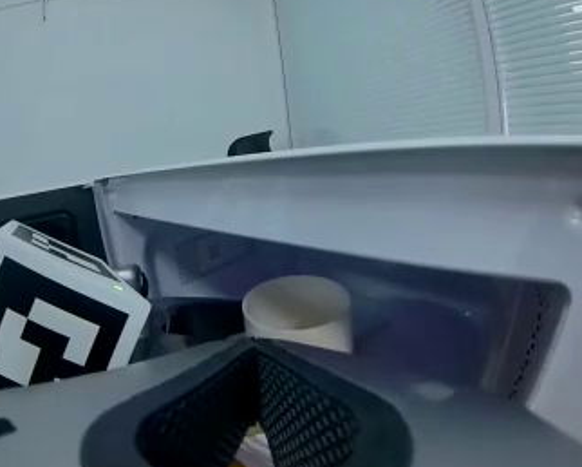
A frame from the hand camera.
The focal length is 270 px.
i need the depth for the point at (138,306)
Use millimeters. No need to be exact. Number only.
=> 92
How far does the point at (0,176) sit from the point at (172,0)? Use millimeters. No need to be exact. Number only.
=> 1559
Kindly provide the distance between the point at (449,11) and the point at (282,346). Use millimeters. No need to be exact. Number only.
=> 997
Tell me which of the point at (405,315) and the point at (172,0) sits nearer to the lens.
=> point at (405,315)
